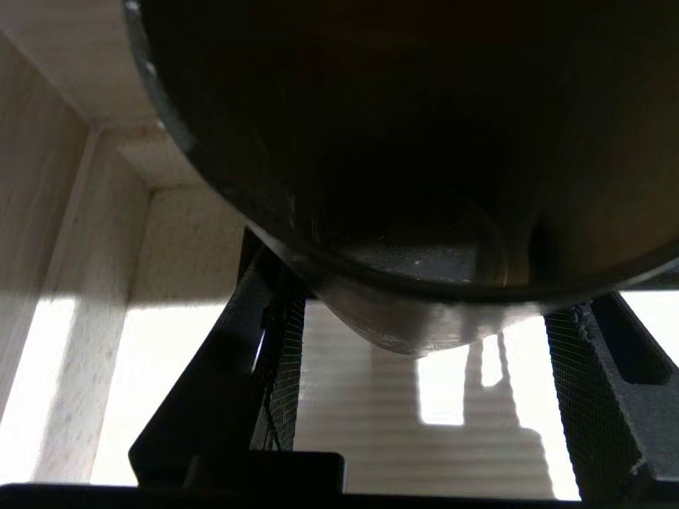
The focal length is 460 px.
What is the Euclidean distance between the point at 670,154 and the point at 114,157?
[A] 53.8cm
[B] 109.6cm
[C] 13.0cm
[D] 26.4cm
[D]
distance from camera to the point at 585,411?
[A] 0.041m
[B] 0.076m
[B]
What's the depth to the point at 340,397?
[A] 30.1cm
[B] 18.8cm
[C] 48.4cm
[B]
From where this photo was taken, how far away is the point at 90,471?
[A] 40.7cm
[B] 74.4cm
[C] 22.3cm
[C]
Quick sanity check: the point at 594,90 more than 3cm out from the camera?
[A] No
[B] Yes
[B]
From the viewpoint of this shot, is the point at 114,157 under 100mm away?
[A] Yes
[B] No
[B]
